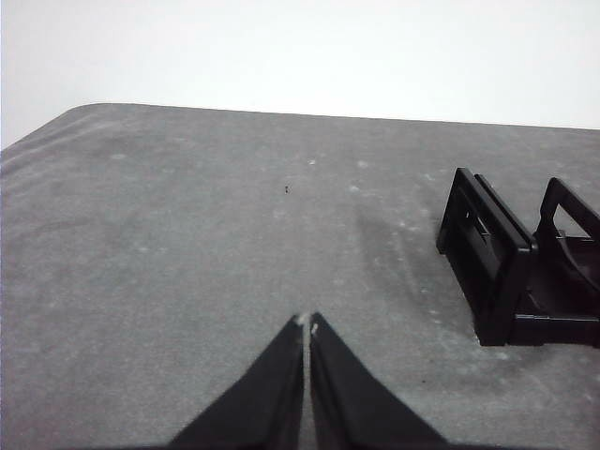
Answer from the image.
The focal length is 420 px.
sensor-to-rack at (x=512, y=267) distance: 10.1 in
greater camera distance (the surface at (x=16, y=24), the surface at (x=140, y=414)): the surface at (x=16, y=24)
the surface at (x=43, y=156) rearward offset from the surface at (x=457, y=384): 10.1 in
the surface at (x=269, y=287) observed depth: 13.0 in
farther target (the surface at (x=397, y=190), the surface at (x=322, y=335)): the surface at (x=397, y=190)
the surface at (x=140, y=414) / the rack at (x=512, y=267) distance: 9.0 in
the surface at (x=457, y=384) → the surface at (x=16, y=24) length: 30.2 in
